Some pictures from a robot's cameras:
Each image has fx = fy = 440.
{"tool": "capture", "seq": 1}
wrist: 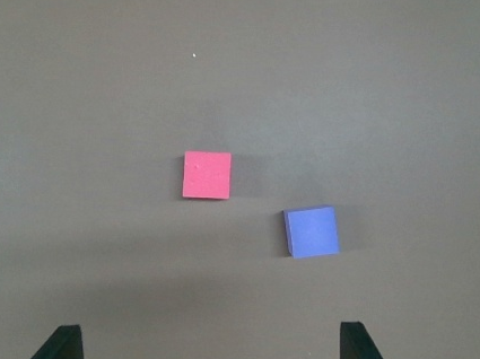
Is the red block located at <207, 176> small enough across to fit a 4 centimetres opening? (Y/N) N
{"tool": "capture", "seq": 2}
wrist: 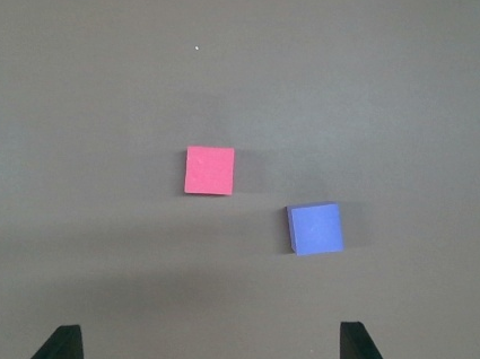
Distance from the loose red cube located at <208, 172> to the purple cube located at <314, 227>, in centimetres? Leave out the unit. 15.0
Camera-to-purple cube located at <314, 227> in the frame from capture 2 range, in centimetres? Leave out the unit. 55.0
